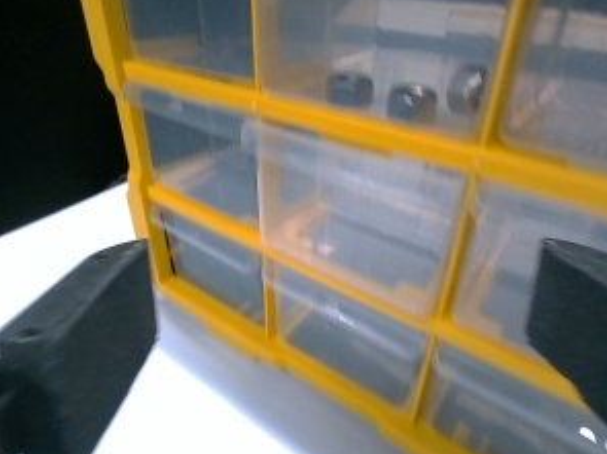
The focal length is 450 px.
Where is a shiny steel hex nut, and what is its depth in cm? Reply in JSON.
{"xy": [412, 97], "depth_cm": 19.0}
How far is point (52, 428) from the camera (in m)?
0.061
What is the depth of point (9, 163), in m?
1.292
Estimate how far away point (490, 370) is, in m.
0.223
